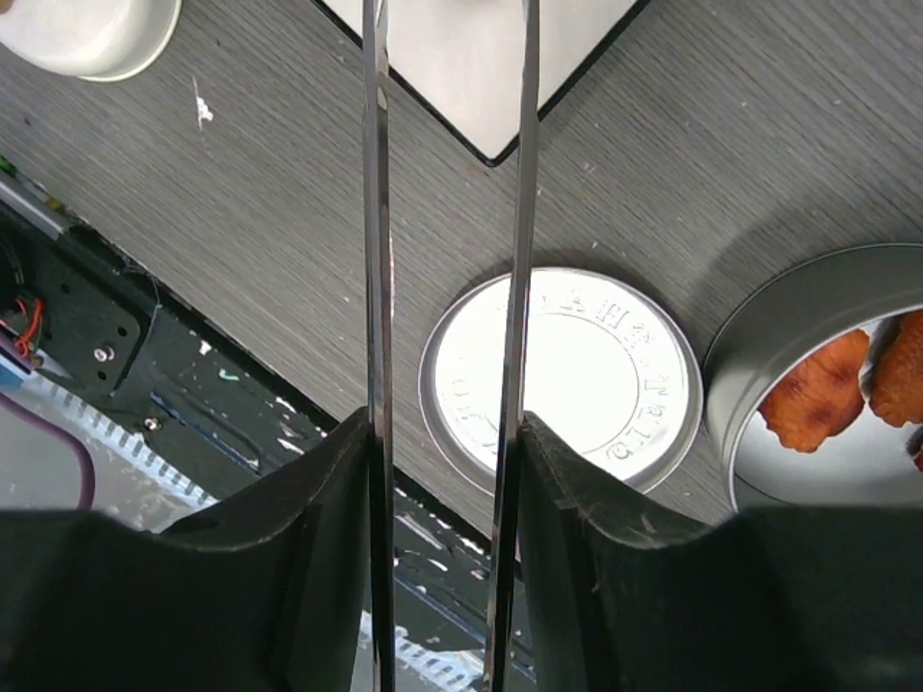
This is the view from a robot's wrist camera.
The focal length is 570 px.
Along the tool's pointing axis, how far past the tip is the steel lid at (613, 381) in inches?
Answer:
3.4 inches
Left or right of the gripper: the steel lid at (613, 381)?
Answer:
right
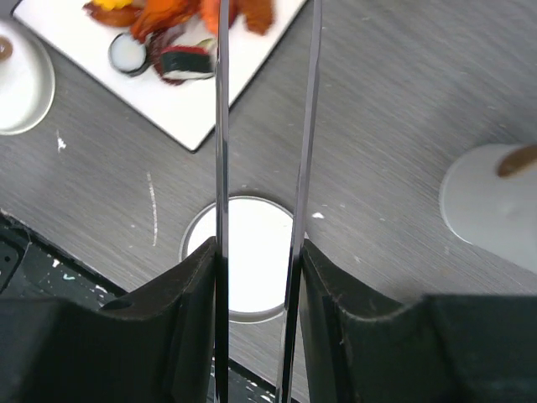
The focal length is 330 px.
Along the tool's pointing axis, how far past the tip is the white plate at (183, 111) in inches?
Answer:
7.5 inches
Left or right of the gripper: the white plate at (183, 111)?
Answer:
left
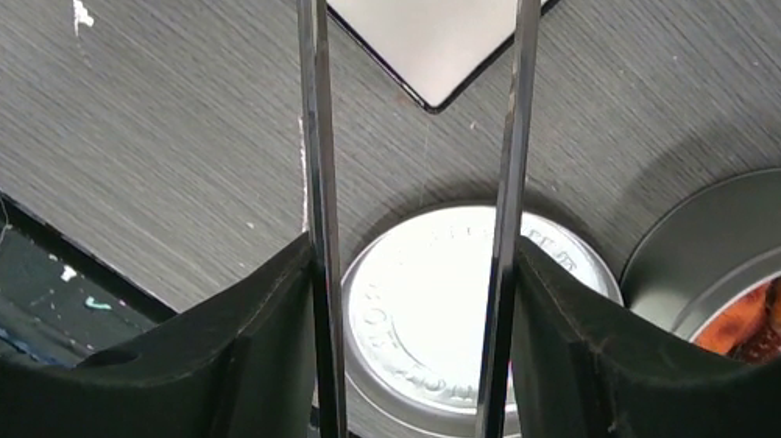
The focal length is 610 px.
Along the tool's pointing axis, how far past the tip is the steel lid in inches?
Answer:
2.5 inches
